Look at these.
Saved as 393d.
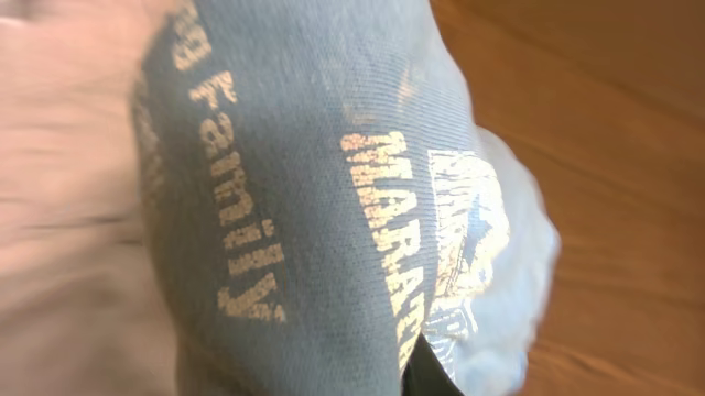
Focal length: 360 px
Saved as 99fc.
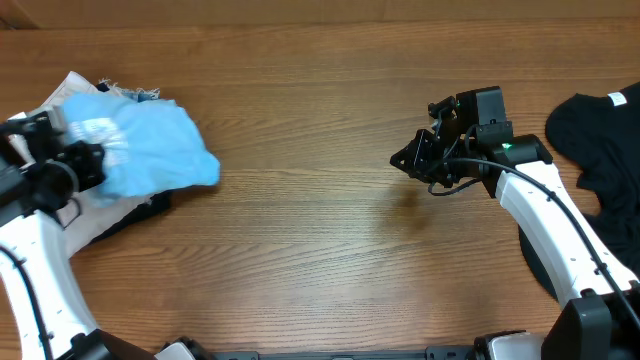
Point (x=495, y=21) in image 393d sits 45.4 cm from the camera.
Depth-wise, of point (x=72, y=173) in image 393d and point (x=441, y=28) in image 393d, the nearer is point (x=72, y=173) in image 393d.
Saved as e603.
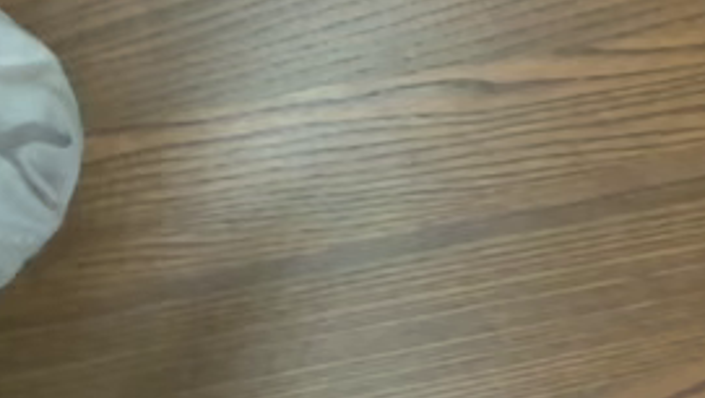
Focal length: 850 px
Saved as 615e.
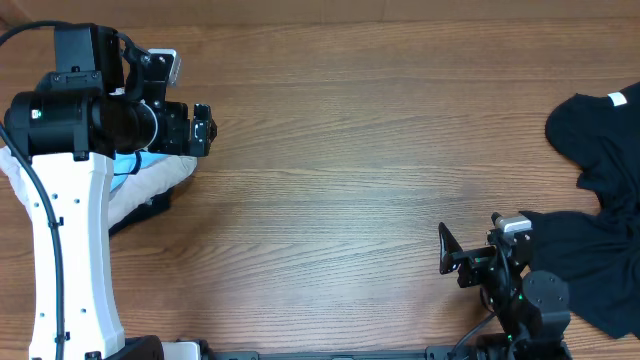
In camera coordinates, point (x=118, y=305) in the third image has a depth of 37.8 cm.
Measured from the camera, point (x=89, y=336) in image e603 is 37.6 cm away.
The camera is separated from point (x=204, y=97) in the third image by 37.9 cm.
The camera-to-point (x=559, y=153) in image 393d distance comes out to 42.1 cm.
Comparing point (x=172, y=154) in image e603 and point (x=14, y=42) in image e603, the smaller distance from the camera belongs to point (x=14, y=42) in image e603.
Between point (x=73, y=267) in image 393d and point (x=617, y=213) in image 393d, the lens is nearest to point (x=73, y=267) in image 393d.
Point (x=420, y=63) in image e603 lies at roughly 39.5 cm from the camera.
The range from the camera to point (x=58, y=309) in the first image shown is 16.8 cm.
